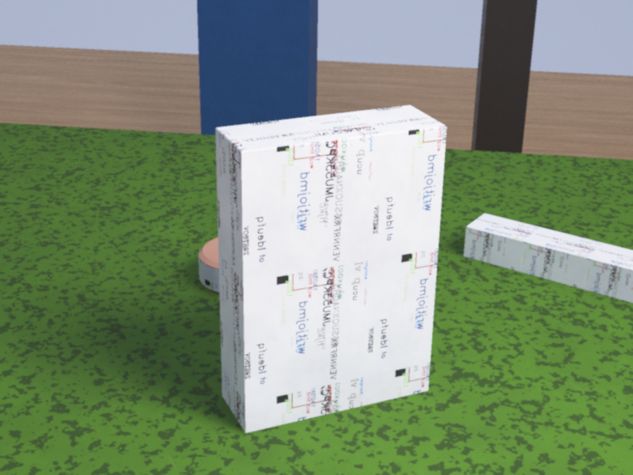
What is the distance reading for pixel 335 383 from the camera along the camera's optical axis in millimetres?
841

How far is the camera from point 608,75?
17.706 ft

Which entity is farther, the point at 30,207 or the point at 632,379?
the point at 30,207

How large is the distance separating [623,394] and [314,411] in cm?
26.7

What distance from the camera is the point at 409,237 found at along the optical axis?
2.673 ft

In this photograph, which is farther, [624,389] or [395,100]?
[395,100]

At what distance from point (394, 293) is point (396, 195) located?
85mm

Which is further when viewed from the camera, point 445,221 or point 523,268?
point 445,221

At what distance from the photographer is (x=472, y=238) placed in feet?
3.674

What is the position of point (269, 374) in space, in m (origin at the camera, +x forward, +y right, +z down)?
(0.811, -0.037, 0.108)

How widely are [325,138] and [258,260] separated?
0.103 m

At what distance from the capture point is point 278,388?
0.820m

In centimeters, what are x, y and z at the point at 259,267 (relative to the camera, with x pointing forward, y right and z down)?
(77.0, -4.2, 2.2)

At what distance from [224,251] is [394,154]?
151mm

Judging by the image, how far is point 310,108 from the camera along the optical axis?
11.936 ft

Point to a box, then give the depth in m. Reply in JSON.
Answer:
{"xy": [327, 261], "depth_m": 0.792}

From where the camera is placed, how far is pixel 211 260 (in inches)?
40.76

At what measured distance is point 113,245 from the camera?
1.146 metres
